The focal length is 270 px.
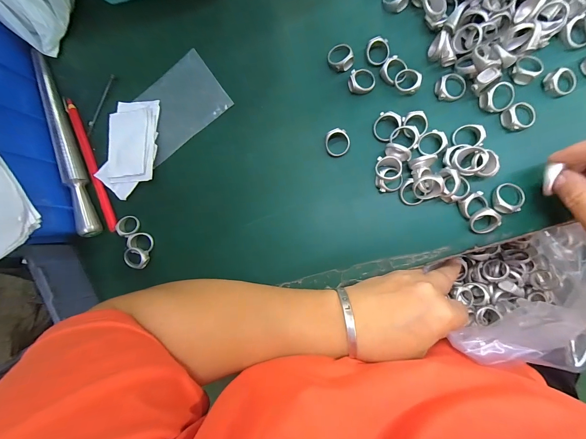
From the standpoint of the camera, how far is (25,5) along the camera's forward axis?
28.2 cm

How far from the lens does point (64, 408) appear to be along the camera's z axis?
129mm

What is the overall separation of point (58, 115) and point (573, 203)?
0.491 metres

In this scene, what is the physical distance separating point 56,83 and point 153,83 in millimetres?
121

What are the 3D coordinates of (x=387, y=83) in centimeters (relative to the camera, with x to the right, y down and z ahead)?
(9.1, -13.2, 26.0)

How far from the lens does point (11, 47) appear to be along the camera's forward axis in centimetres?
29.7

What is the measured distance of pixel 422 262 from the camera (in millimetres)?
244

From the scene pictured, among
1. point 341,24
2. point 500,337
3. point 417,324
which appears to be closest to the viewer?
point 417,324

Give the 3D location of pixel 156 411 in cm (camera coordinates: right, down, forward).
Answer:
(-7.5, 10.6, 14.8)

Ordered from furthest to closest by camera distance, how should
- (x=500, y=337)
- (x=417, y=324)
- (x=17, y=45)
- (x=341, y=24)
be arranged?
1. (x=17, y=45)
2. (x=341, y=24)
3. (x=500, y=337)
4. (x=417, y=324)

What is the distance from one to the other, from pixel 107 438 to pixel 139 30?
15.15 inches

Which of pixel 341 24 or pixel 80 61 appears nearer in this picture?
pixel 341 24

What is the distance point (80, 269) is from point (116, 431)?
0.232 m

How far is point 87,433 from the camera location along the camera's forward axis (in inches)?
4.80

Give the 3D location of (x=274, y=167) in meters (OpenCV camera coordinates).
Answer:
(-0.019, -0.055, 0.280)

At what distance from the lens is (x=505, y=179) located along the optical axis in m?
0.241

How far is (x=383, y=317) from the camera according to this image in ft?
0.658

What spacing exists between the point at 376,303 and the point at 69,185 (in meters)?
0.333

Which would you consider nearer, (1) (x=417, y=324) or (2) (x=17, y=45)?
(1) (x=417, y=324)

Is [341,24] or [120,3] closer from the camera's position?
[341,24]

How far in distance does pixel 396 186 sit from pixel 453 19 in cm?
15.3

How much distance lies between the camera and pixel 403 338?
0.196 m

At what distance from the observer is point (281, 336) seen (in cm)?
20.8
